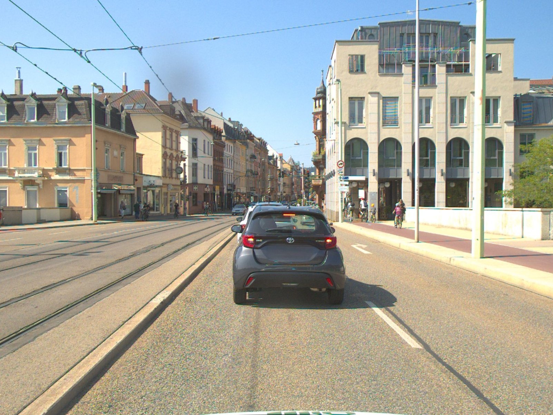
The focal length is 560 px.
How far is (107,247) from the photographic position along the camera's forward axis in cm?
1923

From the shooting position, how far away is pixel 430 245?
18.7m

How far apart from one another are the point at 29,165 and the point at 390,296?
157 feet

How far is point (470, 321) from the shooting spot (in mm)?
7496

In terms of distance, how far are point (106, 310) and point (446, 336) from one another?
448cm

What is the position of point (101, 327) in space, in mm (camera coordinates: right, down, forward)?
(-2056, 1342, 6580)

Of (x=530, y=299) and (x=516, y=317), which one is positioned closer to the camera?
(x=516, y=317)

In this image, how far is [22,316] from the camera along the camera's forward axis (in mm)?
7373

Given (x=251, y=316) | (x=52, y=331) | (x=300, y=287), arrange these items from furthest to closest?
(x=300, y=287), (x=251, y=316), (x=52, y=331)

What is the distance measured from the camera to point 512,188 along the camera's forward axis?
43009mm

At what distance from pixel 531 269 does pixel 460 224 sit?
17.3 m

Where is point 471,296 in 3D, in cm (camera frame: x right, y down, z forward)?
(340, 147, 970)

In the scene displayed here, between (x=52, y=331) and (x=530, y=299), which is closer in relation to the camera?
(x=52, y=331)

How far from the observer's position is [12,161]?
164ft

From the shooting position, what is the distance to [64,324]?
22.3 feet

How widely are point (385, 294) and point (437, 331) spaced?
2.78m

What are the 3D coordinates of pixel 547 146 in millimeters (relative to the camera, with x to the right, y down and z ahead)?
(19164, -4110, 39295)

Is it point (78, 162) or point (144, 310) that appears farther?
point (78, 162)

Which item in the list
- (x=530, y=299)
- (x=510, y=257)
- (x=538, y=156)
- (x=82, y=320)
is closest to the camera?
(x=82, y=320)

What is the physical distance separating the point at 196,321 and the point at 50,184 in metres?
46.5

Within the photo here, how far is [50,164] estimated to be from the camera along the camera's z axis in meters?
49.9

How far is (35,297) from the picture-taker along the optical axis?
355 inches

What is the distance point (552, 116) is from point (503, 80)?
5.44 m
